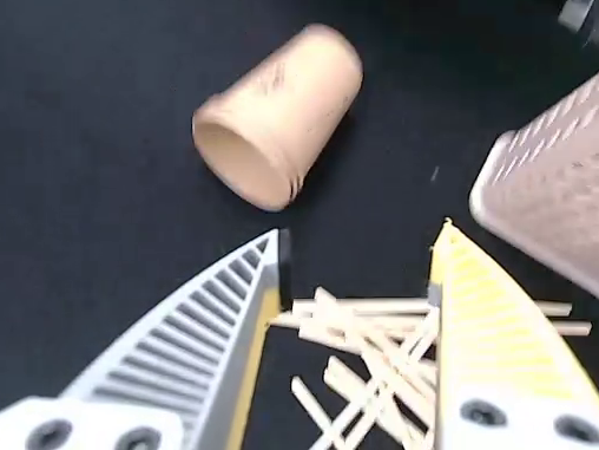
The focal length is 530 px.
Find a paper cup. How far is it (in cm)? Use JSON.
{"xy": [262, 131], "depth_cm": 31.3}
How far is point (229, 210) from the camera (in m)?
0.361
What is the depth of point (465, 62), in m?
0.433
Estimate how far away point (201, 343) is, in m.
0.093
